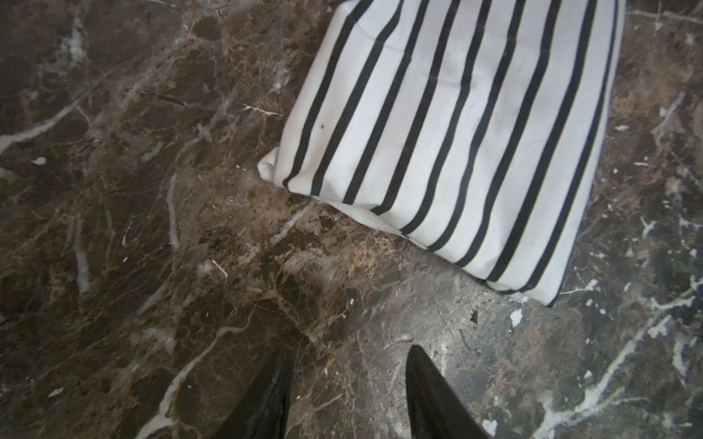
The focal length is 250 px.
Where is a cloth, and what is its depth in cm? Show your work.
Location: (445, 128)
Endpoints: (312, 65), (598, 156)
Size in pixels = sqrt((598 - 312)**2 + (156 - 65)**2) = 300 px
Real size ~ 16.6 cm
Depth = focal length * real size / size in pixels = 250 * 16.6 / 300 = 13.8 cm
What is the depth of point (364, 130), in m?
0.132
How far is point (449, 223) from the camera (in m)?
0.135
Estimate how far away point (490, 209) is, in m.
0.137
